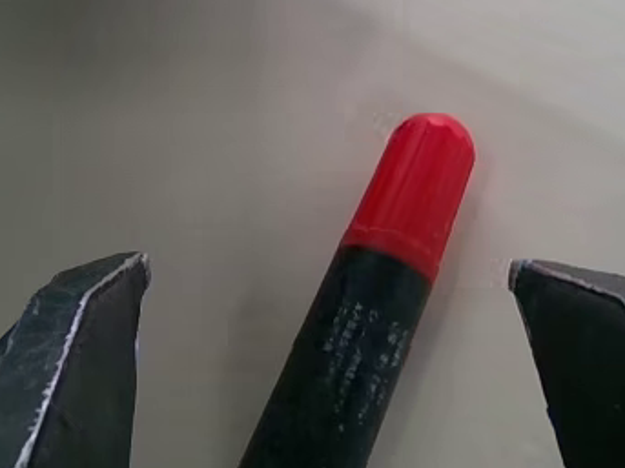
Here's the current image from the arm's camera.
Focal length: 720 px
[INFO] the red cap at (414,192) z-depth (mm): 132
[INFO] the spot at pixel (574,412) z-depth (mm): 85
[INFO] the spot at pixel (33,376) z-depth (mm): 65
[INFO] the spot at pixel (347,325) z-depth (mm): 122
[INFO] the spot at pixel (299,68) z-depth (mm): 157
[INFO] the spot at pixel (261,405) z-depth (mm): 127
